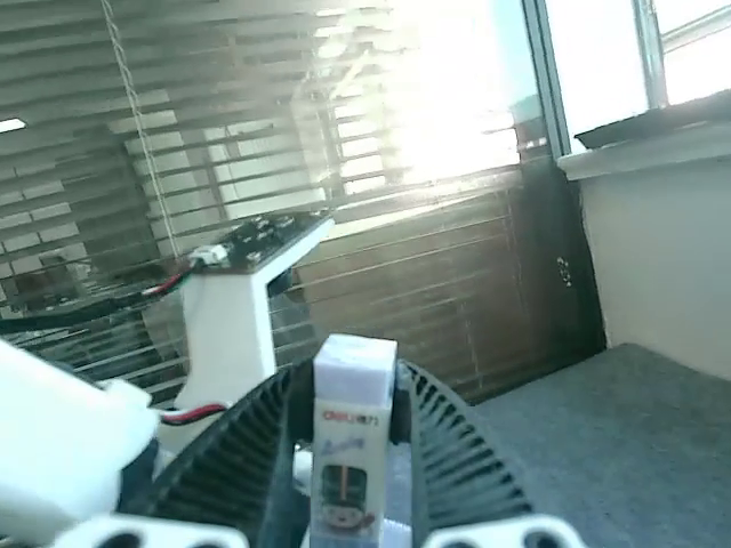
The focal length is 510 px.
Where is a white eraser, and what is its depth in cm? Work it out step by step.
Position in the image: (352, 434)
Endpoints: (313, 440), (388, 442)
Apparent size = sqrt((388 - 313)^2 + (442 - 440)^2) = 75 px
True size: about 1.7 cm
Distance = focal length * true size / apparent size = 510 * 1.7 / 75 = 11.6 cm
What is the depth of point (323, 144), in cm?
62.7
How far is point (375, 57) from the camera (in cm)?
63.6
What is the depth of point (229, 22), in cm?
58.7
